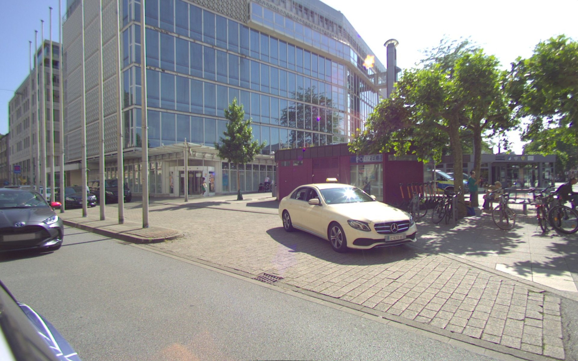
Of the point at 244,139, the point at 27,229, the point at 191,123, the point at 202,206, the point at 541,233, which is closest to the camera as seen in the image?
the point at 27,229

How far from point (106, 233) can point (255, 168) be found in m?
27.3

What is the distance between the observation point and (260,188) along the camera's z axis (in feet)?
110

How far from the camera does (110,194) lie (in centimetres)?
2287

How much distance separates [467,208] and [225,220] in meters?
8.81

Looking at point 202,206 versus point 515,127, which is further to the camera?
point 202,206

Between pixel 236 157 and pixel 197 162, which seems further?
pixel 197 162

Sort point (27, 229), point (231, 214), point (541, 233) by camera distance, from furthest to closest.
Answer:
point (231, 214) → point (541, 233) → point (27, 229)

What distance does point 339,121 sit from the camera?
5408 centimetres

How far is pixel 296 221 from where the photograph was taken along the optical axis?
8.52 meters

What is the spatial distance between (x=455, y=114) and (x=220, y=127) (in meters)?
29.9

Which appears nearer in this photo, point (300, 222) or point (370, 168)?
point (300, 222)

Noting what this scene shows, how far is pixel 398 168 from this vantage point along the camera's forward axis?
50.0ft

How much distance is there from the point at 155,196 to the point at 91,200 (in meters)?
8.78

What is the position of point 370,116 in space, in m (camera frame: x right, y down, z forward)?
(3.79, -2.69, 13.17)

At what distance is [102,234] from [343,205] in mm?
7617

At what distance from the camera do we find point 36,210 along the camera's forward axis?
24.3 feet

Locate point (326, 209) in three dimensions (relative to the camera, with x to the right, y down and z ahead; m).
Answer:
(0.99, 0.68, 7.05)

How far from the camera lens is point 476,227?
883cm

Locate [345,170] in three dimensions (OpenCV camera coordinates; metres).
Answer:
(3.36, -0.49, 16.46)

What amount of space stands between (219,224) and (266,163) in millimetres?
25542

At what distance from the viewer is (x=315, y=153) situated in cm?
1760

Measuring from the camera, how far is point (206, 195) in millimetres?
27939
